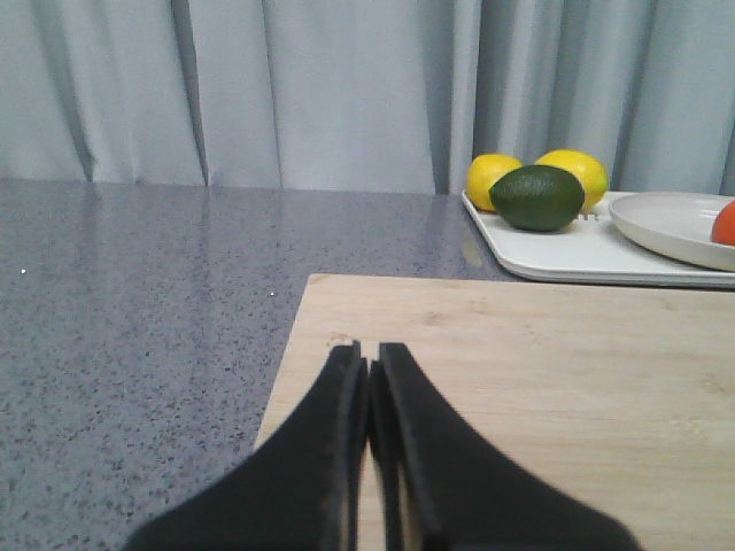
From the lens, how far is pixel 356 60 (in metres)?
0.65

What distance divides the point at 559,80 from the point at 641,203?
19.8 centimetres

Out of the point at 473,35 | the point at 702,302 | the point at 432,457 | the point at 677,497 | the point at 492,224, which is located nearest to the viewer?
the point at 432,457

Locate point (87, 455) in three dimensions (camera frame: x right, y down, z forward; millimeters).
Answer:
(-118, 86, 238)

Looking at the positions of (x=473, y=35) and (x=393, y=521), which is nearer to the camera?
(x=393, y=521)

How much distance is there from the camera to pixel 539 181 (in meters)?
0.52

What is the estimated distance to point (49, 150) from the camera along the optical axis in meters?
0.68

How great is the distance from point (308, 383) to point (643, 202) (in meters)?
0.48

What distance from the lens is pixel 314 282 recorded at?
37.7cm

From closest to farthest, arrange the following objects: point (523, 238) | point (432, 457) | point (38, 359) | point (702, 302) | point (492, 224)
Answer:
point (432, 457) < point (38, 359) < point (702, 302) < point (523, 238) < point (492, 224)

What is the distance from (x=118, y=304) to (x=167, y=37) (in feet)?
1.23

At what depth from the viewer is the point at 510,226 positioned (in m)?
0.56

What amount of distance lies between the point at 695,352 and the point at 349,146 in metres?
0.46

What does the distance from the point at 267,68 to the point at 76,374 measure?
0.45m

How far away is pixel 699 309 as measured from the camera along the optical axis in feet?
1.19

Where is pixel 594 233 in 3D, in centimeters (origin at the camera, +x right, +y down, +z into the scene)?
(22.0, -1.6, 55.2)

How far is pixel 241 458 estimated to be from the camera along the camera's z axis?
0.24m

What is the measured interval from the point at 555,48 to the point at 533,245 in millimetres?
309

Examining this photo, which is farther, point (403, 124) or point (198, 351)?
point (403, 124)

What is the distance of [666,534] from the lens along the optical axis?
19.1 centimetres

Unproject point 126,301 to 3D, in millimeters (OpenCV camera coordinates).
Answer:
(-162, 34, 380)

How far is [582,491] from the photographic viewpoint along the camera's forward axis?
208mm

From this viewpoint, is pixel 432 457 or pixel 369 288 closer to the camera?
pixel 432 457
